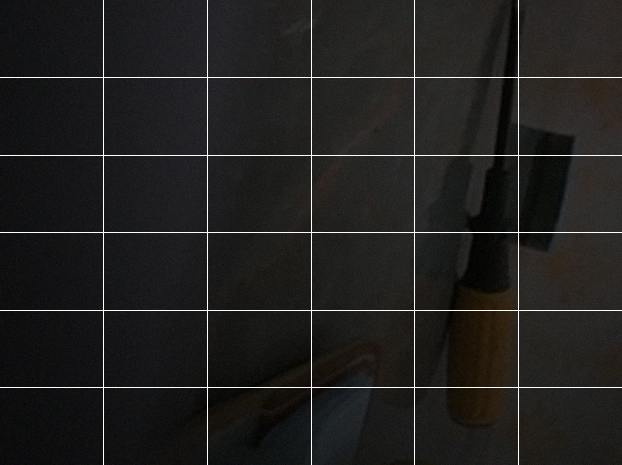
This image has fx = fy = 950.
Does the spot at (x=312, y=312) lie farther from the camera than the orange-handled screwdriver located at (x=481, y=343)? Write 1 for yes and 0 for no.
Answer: 0
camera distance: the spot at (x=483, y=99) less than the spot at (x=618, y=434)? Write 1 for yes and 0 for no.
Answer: 1
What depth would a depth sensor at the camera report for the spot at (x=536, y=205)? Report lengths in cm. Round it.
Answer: 54 centimetres
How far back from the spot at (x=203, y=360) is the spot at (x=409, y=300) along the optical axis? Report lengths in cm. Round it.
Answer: 13 centimetres
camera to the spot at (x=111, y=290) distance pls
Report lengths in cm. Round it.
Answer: 9 centimetres
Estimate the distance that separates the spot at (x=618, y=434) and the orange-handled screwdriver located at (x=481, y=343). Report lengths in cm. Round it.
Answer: 48 centimetres
